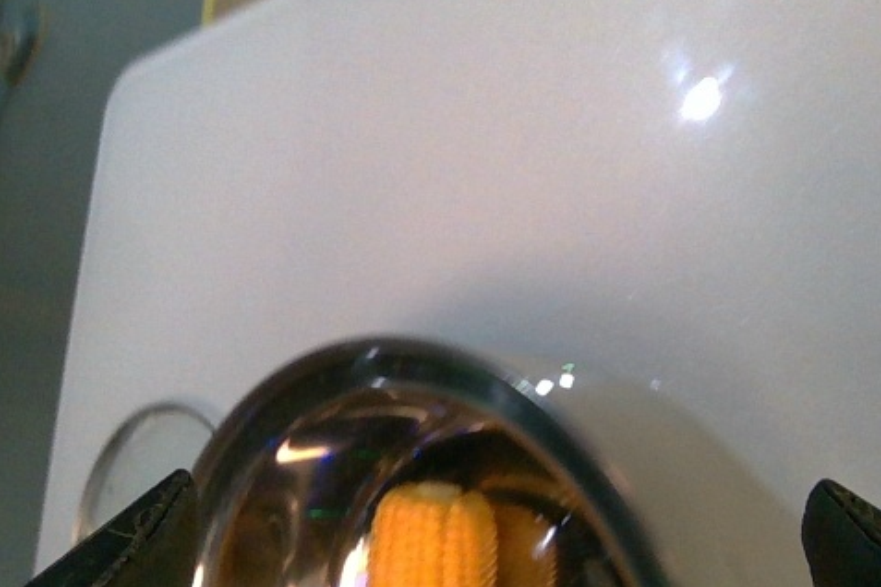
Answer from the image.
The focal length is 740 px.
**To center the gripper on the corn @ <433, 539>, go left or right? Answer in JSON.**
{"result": "left"}

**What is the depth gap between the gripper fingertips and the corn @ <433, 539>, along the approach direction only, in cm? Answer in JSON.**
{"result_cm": 13.1}

